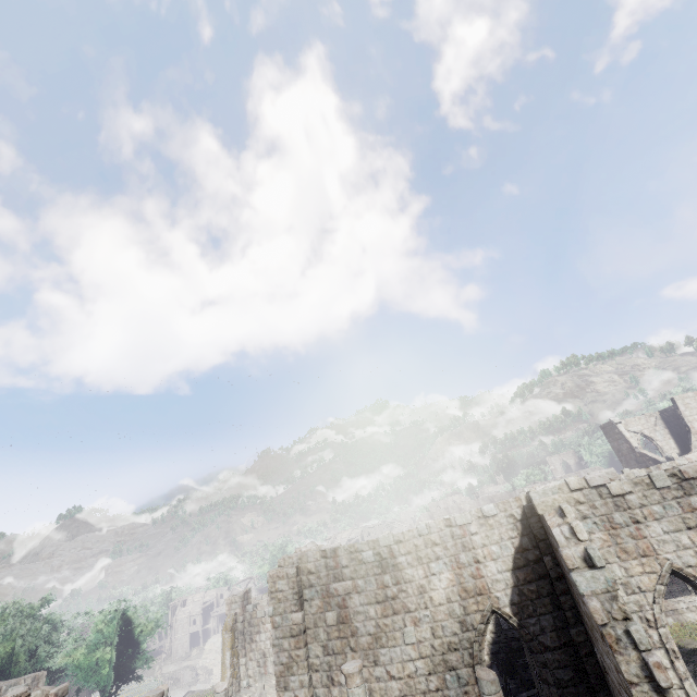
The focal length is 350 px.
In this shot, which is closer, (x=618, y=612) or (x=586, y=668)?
(x=618, y=612)

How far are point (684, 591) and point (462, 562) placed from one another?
708 inches

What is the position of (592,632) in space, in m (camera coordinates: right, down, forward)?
(5.74, 6.67, 8.19)

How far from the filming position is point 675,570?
10.0 m

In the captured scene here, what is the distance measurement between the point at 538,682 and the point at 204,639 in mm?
86421

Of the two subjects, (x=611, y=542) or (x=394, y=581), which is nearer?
(x=611, y=542)

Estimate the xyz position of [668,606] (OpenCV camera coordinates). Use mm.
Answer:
(15119, 12183, 16484)

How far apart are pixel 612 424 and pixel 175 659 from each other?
276 feet

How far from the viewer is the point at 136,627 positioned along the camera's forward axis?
29.6 metres

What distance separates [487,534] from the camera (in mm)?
12086

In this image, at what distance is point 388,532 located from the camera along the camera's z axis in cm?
2681

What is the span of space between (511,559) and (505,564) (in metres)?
0.25

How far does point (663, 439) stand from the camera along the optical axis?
1179 inches

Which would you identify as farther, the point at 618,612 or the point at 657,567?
the point at 657,567

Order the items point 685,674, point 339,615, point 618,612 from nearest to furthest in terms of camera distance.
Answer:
point 618,612 → point 685,674 → point 339,615

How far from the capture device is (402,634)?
11828 mm

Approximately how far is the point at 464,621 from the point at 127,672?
1268 inches

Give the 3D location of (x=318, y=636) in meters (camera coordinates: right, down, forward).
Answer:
(-1.09, 10.45, 12.64)

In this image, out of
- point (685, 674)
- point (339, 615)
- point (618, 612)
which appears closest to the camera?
point (618, 612)

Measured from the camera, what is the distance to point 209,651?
5809 centimetres

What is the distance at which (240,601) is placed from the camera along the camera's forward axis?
76.5 feet

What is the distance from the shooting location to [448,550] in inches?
485

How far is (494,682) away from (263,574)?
71.3 m
